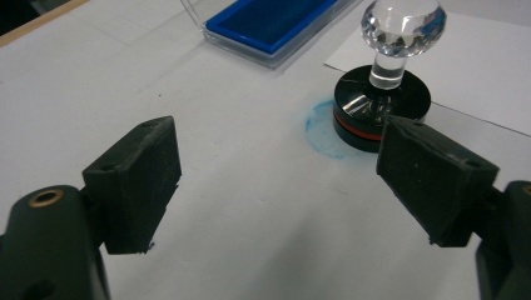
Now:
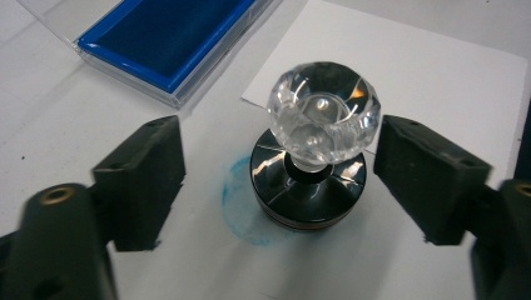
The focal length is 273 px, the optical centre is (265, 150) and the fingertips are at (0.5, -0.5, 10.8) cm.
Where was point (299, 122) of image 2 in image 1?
[384, 31]
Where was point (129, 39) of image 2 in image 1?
[242, 22]
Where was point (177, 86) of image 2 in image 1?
[276, 50]
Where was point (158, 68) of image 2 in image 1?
[262, 39]
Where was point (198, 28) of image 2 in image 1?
[294, 15]
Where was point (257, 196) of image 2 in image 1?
[335, 125]
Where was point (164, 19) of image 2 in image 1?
[268, 10]
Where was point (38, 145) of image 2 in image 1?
[170, 88]
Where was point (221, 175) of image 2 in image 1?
[305, 112]
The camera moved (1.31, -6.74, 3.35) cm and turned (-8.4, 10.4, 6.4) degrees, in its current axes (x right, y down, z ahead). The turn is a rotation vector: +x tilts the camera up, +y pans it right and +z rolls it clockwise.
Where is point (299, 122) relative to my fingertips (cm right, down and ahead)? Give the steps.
In image 1: (384, 31)
Lens distortion: small
Without the rotation = (384, 31) rotated by (8.4, -10.4, -6.4) degrees = (320, -22)
Disparity in y = -22 - 122 = -144 px
Pixels from centre = -22 - 150 = -172 px
Depth = (focal length × move down - pixels from centre × move ahead) / disparity = (273 × (-6.74) - (-172) × 3.35) / (-144) = (-1840.02 - (-576.2)) / (-144) = -1263.82 / (-144) = 8.8 cm
Right of the camera = (x - centre x) × depth / focal length = (299 - 265) × 8.8 / 273 = 1.1 cm
Down from the camera = (y - centre y) × depth / focal length = (122 - 150) × 8.8 / 273 = -0.9 cm
Offset = (right, down, depth) - fingertips = (1.1, -0.9, 8.8) - (0.5, -0.5, 10.8) = (0.6, -0.4, -2.0) cm
Would closing now pinch that exact spot? maybe
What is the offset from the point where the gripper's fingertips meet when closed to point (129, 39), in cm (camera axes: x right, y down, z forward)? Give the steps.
In image 1: (242, 22)
Lens distortion: small
Without the rotation = (242, 22) rotated by (8.4, -10.4, -6.4) degrees = (168, -30)
Disparity in y = -30 - 39 = -69 px
Pixels from centre = -30 - 150 = -180 px
Depth = (focal length × move down - pixels from centre × move ahead) / disparity = (273 × (-6.74) - (-180) × 3.35) / (-69) = (-1840.02 - (-603)) / (-69) = -1237.02 / (-69) = 17.9 cm
Right of the camera ≈ -9.0 cm
Down from the camera ≈ -7.4 cm
Offset = (right, down, depth) - fingertips = (-9.0, -7.4, 17.9) - (0.5, -0.5, 10.8) = (-9.5, -6.9, 7.1) cm
Would closing now pinch that exact spot? no
